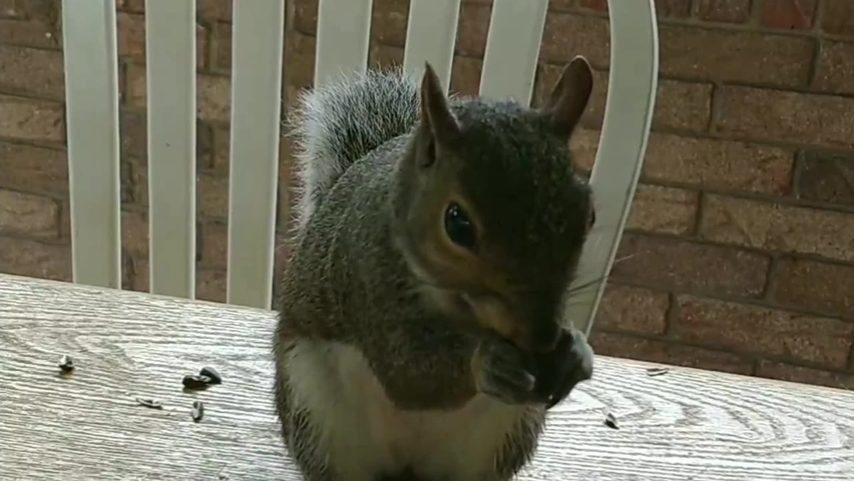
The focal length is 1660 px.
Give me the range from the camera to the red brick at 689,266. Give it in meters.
2.107
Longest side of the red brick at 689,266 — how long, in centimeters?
19.0
